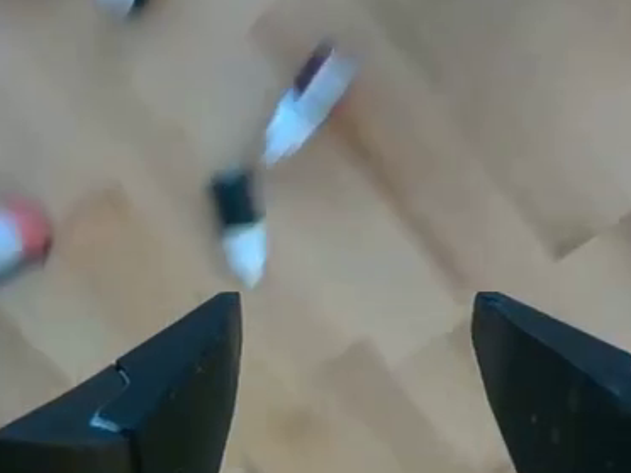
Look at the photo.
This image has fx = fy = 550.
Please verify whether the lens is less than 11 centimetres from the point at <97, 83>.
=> No
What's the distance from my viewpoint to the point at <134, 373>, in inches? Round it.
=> 3 inches
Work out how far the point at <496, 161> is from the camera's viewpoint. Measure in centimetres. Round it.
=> 22 centimetres
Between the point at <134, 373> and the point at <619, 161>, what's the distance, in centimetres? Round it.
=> 21 centimetres
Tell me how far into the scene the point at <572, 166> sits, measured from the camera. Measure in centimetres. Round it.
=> 22 centimetres
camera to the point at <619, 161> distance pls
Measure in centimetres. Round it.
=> 22 centimetres
